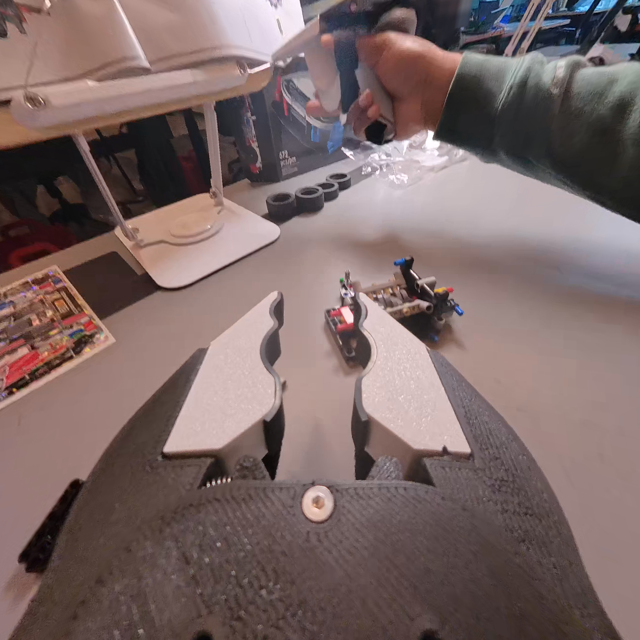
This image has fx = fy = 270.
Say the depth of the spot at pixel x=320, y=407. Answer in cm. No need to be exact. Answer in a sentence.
The camera is separated from the spot at pixel x=320, y=407 by 19 centimeters.
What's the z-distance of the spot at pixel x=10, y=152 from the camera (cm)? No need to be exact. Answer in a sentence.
The distance between the lens and the spot at pixel x=10, y=152 is 109 centimeters.
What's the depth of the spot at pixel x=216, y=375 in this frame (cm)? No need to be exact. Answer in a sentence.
In this image, the depth of the spot at pixel x=216, y=375 is roughly 8 centimeters.
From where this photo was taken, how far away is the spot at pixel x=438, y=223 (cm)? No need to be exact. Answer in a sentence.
The spot at pixel x=438, y=223 has a depth from the camera of 36 centimeters.
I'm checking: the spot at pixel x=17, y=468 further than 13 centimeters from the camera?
yes
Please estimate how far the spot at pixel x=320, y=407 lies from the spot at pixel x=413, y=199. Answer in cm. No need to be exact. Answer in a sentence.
Taking depth into account, the spot at pixel x=320, y=407 and the spot at pixel x=413, y=199 are 36 centimeters apart.
